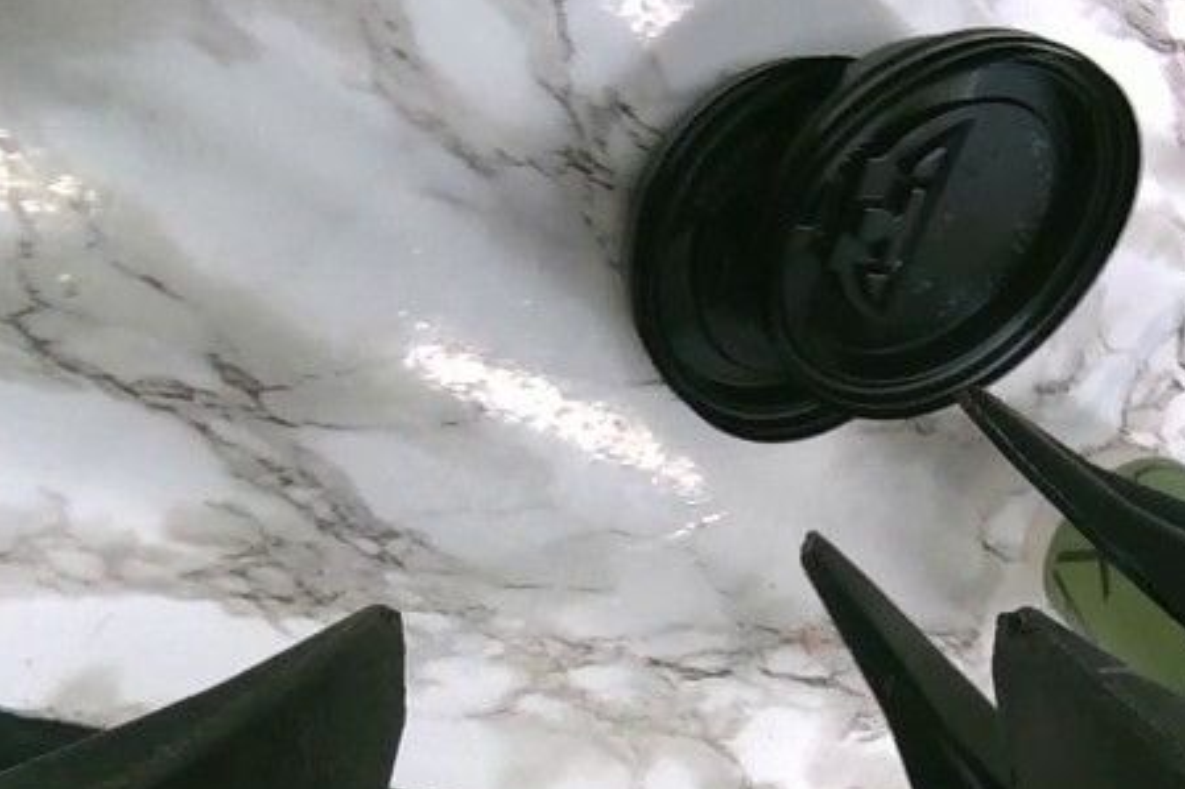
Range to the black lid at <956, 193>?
I'd say 23.2 cm.
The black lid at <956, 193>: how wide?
Something like 9.1 cm.
